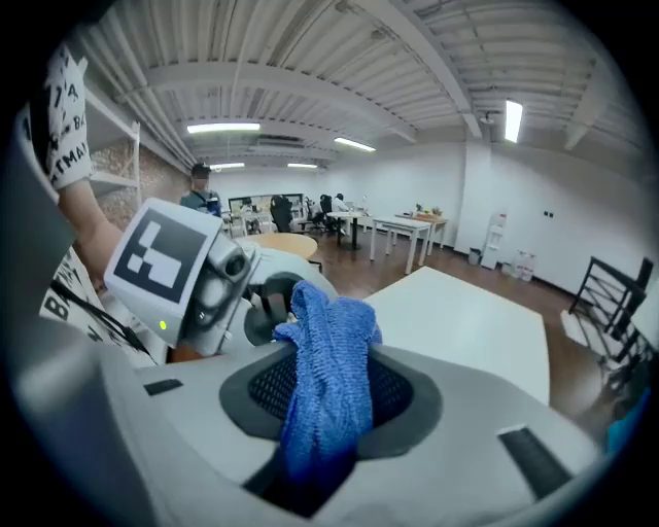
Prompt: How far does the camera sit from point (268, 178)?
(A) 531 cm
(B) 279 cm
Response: A

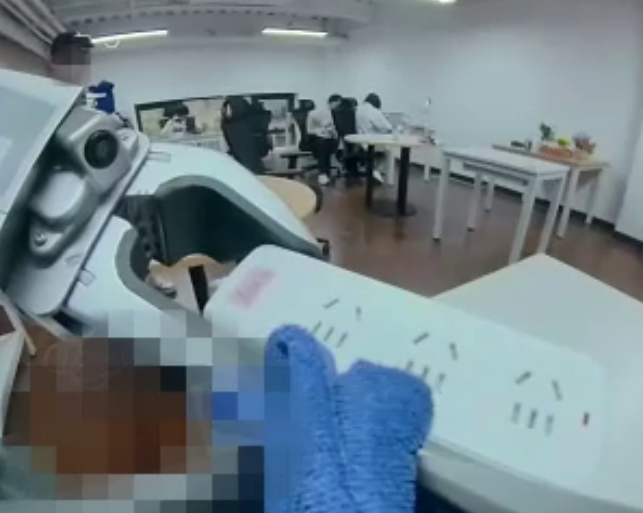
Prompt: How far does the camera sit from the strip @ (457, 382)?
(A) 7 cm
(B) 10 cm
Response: B

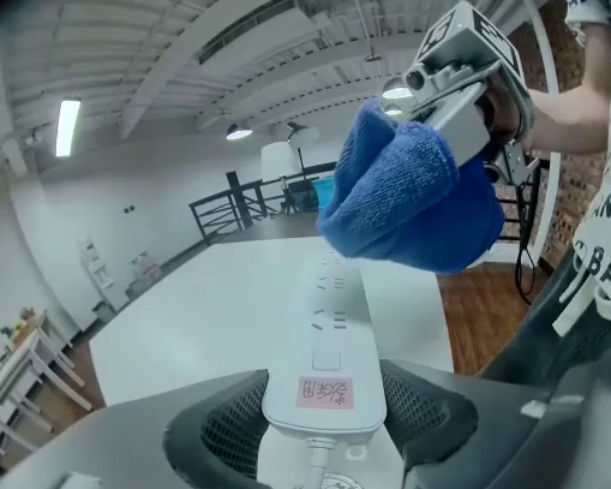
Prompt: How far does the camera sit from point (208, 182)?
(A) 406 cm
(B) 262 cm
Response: A

